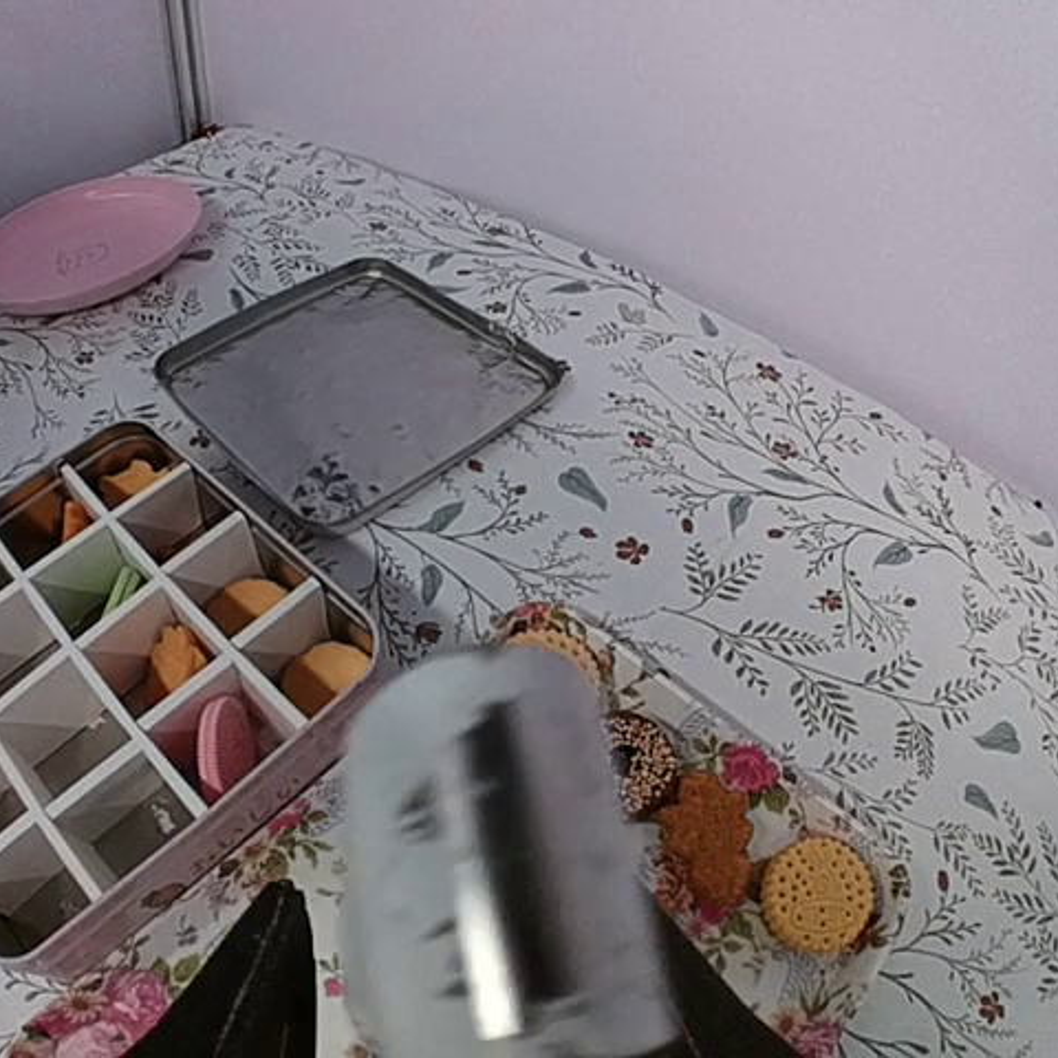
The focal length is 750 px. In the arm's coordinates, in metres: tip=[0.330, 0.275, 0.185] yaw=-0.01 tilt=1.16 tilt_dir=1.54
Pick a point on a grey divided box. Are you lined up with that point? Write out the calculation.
Grey divided box: at (51, 880)
Spot straight below the gripper: (432, 1005)
Error right in the picture: about -0.144 m
Error up in the picture: about 0.035 m
Picture right, in the arm's axes = (cos(yaw), sin(yaw)) = (cos(-0.01), sin(-0.01)) = (1.000, -0.010)
Picture up, in the arm's axes = (-sin(yaw), cos(yaw)) = (0.010, 1.000)
Move = error right * picture right + error up * picture up = -0.144 * (1.000, -0.010) + 0.035 * (0.010, 1.000) = (-0.144, 0.036) m
Target = tip + move = (0.330, 0.275) + (-0.144, 0.036) = (0.186, 0.311) m
Distance to move = sqrt((-0.144)^2 + 0.036^2) = 0.148 m
Lined up (within 0.02 m)? 0.148 >= 0.02, so no
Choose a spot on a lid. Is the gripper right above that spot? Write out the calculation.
Lid: at (355, 384)
Spot straight below the gripper: (432, 1005)
Error right in the picture: about -0.041 m
Error up in the picture: about 0.319 m
Picture right, in the arm's axes = (cos(yaw), sin(yaw)) = (cos(-0.01), sin(-0.01)) = (1.000, -0.010)
Picture up, in the arm's axes = (-sin(yaw), cos(yaw)) = (0.010, 1.000)
Move = error right * picture right + error up * picture up = -0.041 * (1.000, -0.010) + 0.319 * (0.010, 1.000) = (-0.038, 0.319) m
Target = tip + move = (0.330, 0.275) + (-0.038, 0.319) = (0.292, 0.594) m
Distance to move = sqrt((-0.038)^2 + 0.319^2) = 0.321 m
Lined up (within 0.02 m)? 0.321 >= 0.02, so no
